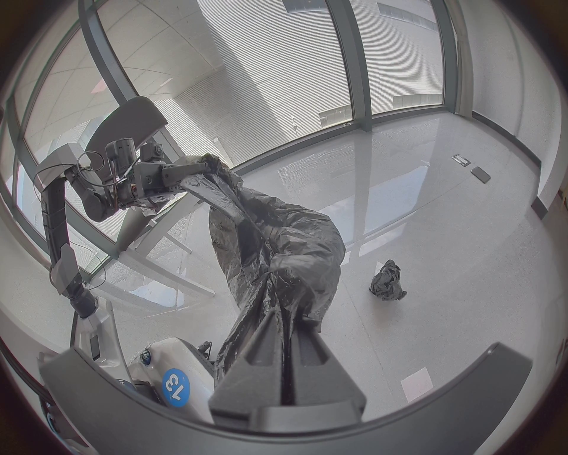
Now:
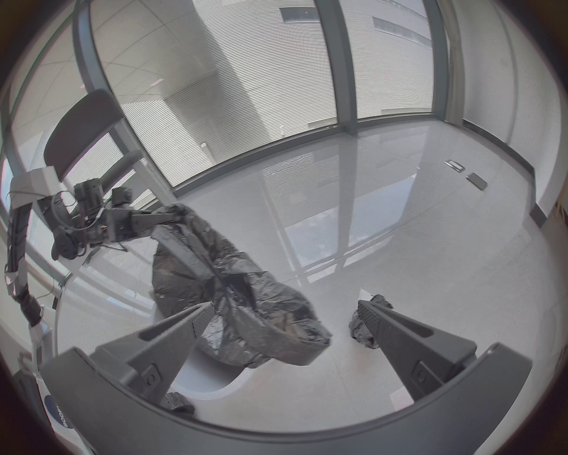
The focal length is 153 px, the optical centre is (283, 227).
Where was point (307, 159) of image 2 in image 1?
[328, 156]
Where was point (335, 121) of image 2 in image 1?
[350, 117]
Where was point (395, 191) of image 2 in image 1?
[405, 185]
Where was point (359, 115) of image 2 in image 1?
[372, 112]
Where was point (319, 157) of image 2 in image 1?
[338, 154]
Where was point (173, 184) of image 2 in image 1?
hidden
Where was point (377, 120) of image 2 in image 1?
[390, 115]
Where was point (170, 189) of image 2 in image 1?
hidden
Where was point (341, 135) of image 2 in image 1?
[356, 131]
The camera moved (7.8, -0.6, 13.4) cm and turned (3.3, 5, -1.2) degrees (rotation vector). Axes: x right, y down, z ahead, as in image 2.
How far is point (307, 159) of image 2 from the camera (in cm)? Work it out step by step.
In image 1: (328, 156)
Lens distortion: too large to triangulate
Estimated depth ≈ 86.9 cm
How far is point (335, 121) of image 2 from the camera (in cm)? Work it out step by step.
In image 1: (350, 117)
Lens distortion: too large to triangulate
Estimated depth ≈ 103.3 cm
